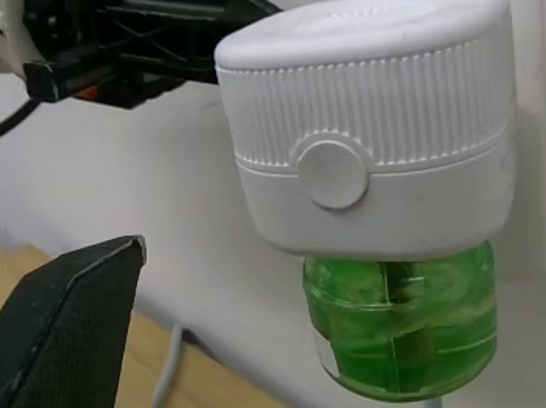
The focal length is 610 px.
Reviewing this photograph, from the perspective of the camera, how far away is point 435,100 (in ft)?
0.307

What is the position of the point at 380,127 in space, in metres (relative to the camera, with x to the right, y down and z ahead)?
(0.017, -0.012, 0.096)

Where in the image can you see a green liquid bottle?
[403, 319]

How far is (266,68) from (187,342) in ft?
1.532

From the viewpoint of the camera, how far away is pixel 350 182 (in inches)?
4.02

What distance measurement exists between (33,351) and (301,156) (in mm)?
55

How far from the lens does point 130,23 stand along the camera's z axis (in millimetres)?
184

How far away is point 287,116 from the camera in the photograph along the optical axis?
10.3 cm

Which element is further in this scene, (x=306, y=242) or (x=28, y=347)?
(x=306, y=242)

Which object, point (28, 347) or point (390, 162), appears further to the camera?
point (390, 162)

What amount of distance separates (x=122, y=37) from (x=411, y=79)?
123 mm

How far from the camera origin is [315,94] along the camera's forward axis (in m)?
0.099

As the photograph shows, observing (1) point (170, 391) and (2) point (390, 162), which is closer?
(2) point (390, 162)

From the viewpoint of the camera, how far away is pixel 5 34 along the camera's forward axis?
0.204 metres

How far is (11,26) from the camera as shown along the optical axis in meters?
0.202

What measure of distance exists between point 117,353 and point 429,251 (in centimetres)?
5.5

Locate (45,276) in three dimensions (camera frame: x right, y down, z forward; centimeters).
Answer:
(-3.0, 1.0, 8.2)

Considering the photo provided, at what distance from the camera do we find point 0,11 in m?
0.201
